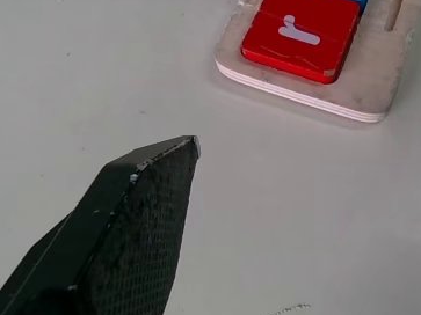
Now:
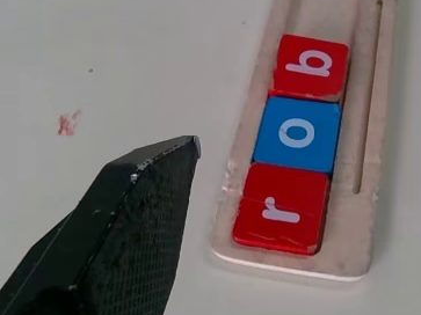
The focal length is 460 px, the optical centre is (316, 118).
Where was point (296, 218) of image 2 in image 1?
[316, 40]
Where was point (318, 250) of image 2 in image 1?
[335, 79]
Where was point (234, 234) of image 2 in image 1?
[244, 47]
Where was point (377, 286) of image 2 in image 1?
[395, 132]
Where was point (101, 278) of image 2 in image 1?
on the gripper
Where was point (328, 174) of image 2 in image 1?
[360, 3]
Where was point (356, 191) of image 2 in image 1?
[388, 29]
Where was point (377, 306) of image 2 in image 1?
[392, 152]
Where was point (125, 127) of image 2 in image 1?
out of view
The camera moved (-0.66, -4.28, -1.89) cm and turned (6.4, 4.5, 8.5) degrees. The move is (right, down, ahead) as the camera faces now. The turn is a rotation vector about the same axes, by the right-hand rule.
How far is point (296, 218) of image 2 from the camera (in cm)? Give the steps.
Same point in image 1: (316, 40)
Lens distortion: small
Corrected for the turn = (316, 40) rotated by (-6.4, -4.5, -8.5) degrees = (272, 95)
Disparity in y = 95 - 218 = -123 px
Pixels from centre = 95 - 118 = -23 px
Depth = (focal length * move down - pixels from centre * move ahead) / disparity = (460 * (-4.28) - (-23) * (-1.89)) / (-123) = (-1968.8 - 43.47) / (-123) = -2012.27 / (-123) = 16.4 cm
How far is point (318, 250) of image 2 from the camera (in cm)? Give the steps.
Same point in image 1: (335, 79)
Lens distortion: small
Corrected for the turn = (335, 79) rotated by (-6.4, -4.5, -8.5) degrees = (297, 131)
Disparity in y = 131 - 250 = -119 px
Pixels from centre = 131 - 118 = 13 px
Depth = (focal length * move down - pixels from centre * move ahead) / disparity = (460 * (-4.28) - 13 * (-1.89)) / (-119) = (-1968.8 - (-24.57)) / (-119) = -1944.23 / (-119) = 16.3 cm
